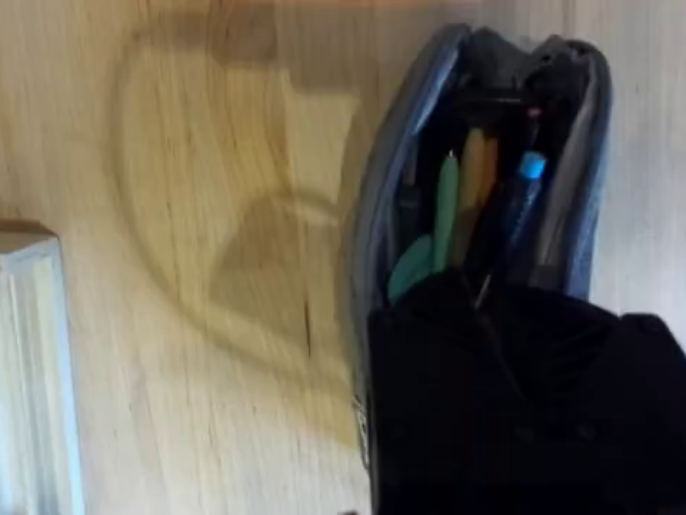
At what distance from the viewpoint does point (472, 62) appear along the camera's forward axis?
0.737 ft

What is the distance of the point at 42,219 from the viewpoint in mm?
271

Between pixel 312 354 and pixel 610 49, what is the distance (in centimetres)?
20.9

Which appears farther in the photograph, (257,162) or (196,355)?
(196,355)

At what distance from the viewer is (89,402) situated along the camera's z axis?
29.5cm

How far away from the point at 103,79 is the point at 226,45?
62mm

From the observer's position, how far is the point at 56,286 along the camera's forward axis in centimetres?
27.3

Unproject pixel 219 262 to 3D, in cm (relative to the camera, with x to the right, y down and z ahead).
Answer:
(-6.4, 0.3, 27.2)

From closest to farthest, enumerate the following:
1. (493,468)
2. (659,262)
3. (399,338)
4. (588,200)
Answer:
(493,468)
(399,338)
(588,200)
(659,262)

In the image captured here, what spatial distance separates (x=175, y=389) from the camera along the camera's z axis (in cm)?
29.0

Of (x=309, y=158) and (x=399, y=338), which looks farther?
(x=309, y=158)

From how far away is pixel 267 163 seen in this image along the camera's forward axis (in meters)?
0.259

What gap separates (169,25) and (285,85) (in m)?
0.060

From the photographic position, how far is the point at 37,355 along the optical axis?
0.904 ft

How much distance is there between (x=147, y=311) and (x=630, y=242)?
0.254 m

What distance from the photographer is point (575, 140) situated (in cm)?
19.8

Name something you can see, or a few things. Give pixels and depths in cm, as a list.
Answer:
- green pen [443, 215]: 21.7 cm

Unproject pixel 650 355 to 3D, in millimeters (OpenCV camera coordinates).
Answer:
(76, 24, 125)
